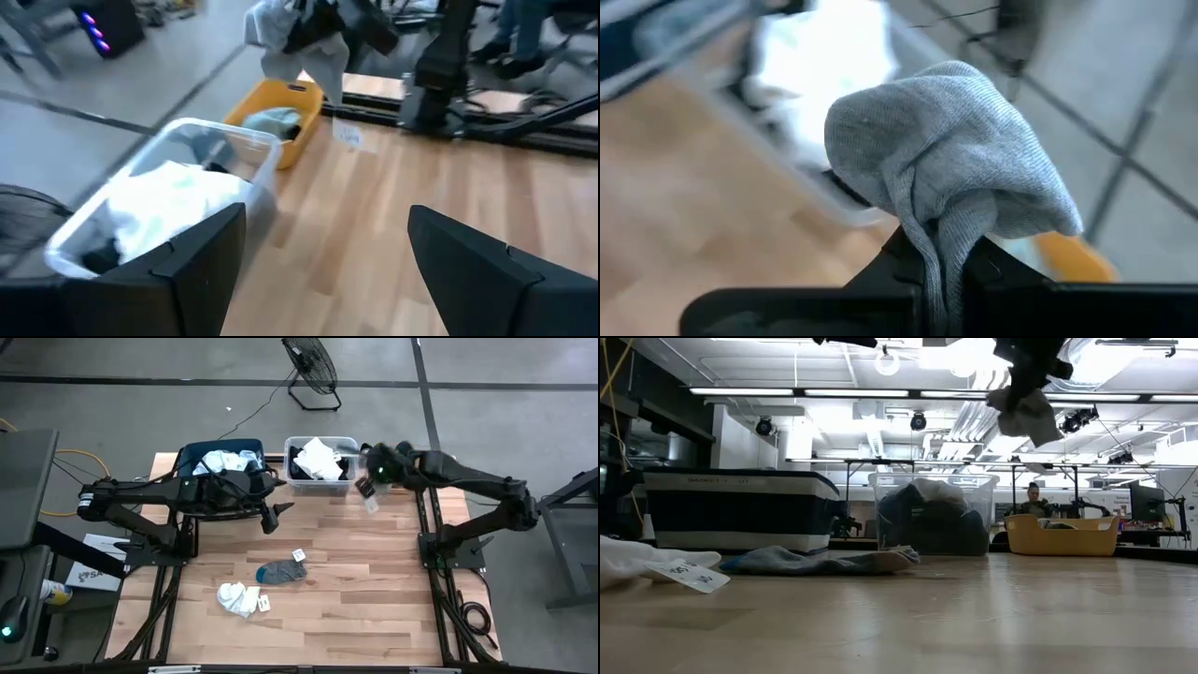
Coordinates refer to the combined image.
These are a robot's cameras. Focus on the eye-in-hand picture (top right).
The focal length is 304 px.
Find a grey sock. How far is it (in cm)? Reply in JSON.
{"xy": [946, 177], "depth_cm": 8.4}
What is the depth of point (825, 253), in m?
0.353
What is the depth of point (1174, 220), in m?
1.634
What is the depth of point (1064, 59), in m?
1.917
